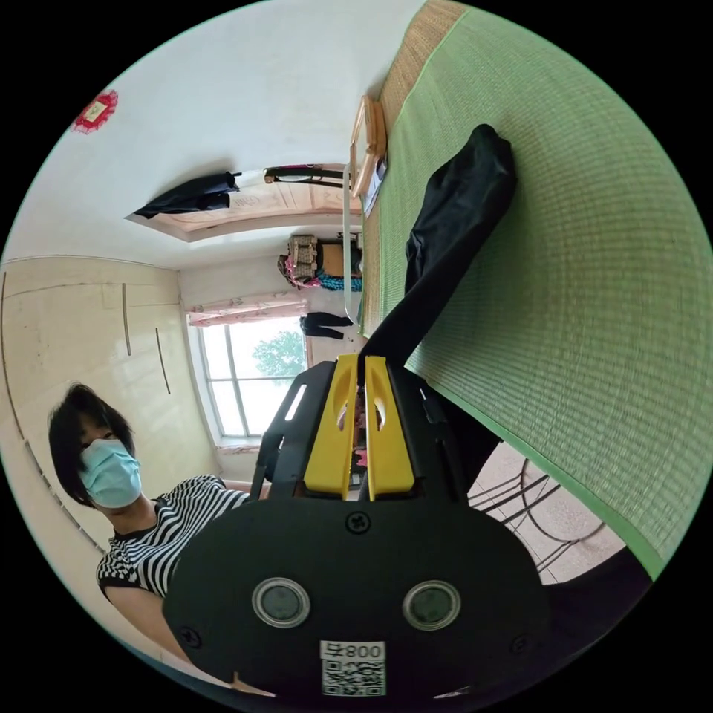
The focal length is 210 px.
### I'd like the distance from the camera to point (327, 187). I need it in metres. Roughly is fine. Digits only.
1.45

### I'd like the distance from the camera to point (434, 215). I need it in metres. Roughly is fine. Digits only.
0.33

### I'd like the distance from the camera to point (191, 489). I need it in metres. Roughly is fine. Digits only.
0.41

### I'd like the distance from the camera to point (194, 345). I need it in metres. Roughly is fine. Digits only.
3.42

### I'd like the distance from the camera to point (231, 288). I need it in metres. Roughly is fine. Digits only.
3.10

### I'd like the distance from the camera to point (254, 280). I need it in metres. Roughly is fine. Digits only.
3.13

